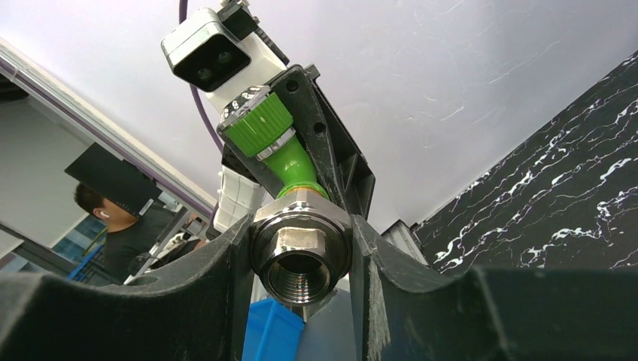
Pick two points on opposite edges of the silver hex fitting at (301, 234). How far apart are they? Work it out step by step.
True span ≈ 4.5 cm
Edge pixels: (301, 189), (301, 304)
Span in the image = 304 − 189 = 115 px
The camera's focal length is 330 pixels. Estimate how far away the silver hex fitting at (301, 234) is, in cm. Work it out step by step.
Depth = focal length × true span / span in the image = 330 × 4.5 / 115 = 12.9 cm
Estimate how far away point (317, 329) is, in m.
0.82
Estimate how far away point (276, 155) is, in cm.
19.5
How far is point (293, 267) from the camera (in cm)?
12.4
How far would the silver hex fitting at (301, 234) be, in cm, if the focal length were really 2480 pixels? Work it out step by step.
Depth = focal length × true span / span in the image = 2480 × 4.5 / 115 = 97.0 cm
